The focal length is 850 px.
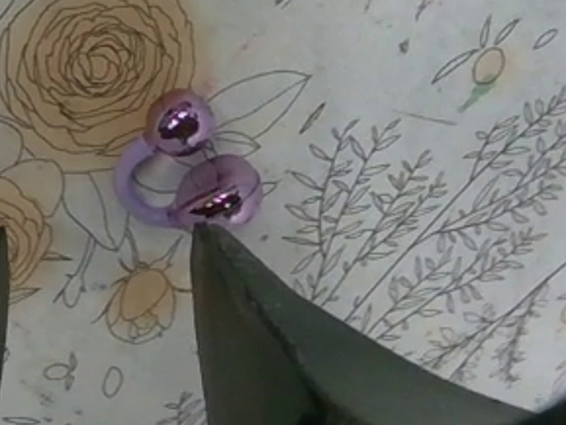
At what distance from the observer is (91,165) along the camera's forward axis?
0.161m

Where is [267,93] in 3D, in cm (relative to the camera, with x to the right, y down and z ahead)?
(-0.4, -2.4, 17.2)

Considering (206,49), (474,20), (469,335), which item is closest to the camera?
(206,49)

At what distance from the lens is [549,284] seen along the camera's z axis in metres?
0.241

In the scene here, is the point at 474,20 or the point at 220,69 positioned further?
the point at 474,20

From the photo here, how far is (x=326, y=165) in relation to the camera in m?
0.188

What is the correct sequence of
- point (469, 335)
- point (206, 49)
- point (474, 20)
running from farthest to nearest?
1. point (469, 335)
2. point (474, 20)
3. point (206, 49)

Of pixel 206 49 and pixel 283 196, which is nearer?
pixel 206 49

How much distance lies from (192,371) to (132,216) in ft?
0.153

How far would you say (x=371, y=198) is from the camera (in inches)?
7.82

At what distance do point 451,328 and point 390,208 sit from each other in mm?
46

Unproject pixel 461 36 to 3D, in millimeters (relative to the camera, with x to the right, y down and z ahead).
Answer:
(36, -37, 187)

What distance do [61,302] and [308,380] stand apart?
0.104 metres

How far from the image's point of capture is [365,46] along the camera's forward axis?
0.177 meters

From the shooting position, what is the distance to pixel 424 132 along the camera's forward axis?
19.6 cm

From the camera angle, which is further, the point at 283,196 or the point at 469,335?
the point at 469,335

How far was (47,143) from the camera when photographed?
15.5 centimetres

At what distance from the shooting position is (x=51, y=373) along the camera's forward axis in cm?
18.2

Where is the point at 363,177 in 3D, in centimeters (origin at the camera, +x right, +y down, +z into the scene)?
(1.7, -0.8, 19.4)

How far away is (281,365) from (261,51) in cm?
9.2

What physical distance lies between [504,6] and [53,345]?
120 mm

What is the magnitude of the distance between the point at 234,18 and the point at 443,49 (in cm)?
5.0

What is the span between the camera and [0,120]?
0.148 metres
